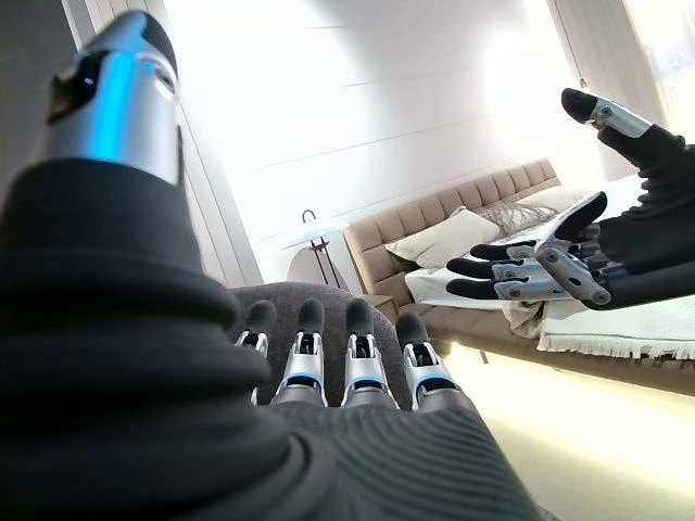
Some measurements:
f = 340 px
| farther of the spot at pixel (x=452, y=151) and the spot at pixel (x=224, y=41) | The spot at pixel (x=452, y=151). |
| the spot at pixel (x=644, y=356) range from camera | 0.88 meters. |
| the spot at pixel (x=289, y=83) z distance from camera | 2.03 meters. |
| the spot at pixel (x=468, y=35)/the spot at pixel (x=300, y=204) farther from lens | The spot at pixel (x=468, y=35). |
